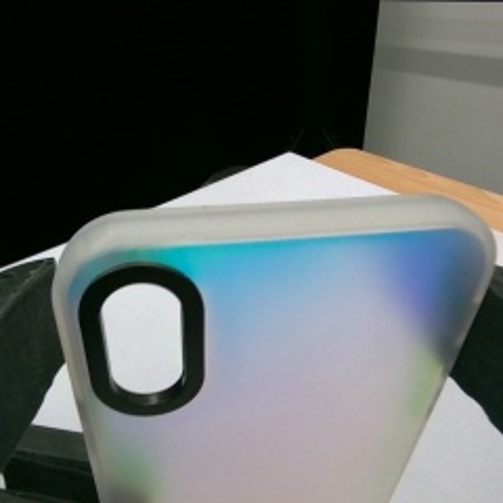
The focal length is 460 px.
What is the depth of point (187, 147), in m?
1.279
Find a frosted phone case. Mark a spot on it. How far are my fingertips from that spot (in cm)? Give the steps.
Where the fingertips would meet: pixel (246, 277), depth ≈ 11.2 cm
Frosted phone case: pixel (327, 288), depth ≈ 7.3 cm
Forward = object depth − fingertip depth = 7.3 − 11.2 = -3.9 cm
Right of the fingertips ≈ 1.0 cm
Down from the fingertips ≈ -0.1 cm
Total distance = √(forward² + right² + down²) = √((-3.9)² + 1.0² + (-0.1)²) = 4.0 cm
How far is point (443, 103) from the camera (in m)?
1.445
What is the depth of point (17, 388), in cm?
7.2
